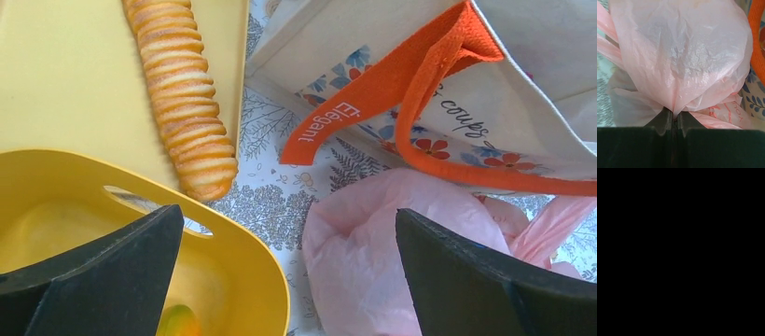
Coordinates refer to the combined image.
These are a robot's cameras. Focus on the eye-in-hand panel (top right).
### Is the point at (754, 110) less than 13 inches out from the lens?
yes

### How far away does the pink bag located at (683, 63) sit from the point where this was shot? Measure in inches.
Approximately 4.3 inches.

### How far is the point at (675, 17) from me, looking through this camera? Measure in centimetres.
Maybe 11.4 centimetres.

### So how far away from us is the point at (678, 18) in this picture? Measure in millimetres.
114 millimetres, roughly.

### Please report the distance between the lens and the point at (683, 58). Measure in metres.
Estimated at 0.110 metres.

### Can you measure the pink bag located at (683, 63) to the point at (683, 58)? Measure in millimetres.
approx 4 millimetres

